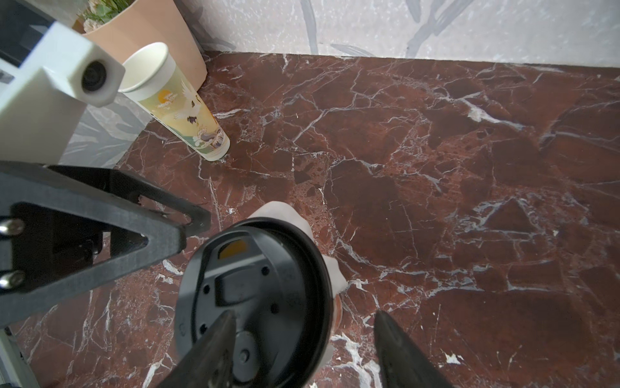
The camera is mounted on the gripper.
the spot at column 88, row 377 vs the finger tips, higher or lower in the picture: lower
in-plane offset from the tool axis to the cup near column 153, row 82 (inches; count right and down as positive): (-7.7, -3.3)
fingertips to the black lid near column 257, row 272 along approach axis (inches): 0.6
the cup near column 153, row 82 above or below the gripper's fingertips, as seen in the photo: above
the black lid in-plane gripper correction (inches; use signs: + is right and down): (-0.9, -0.4)
